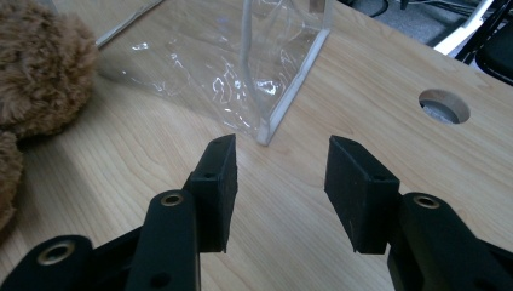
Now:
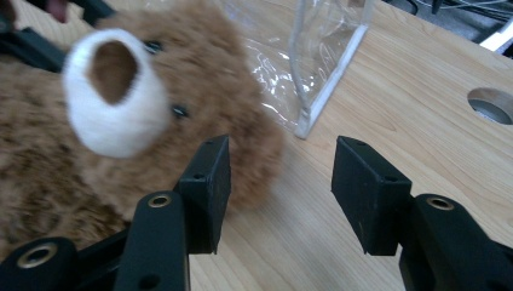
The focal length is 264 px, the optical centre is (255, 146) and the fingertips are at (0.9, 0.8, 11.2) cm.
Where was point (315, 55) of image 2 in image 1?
[275, 59]
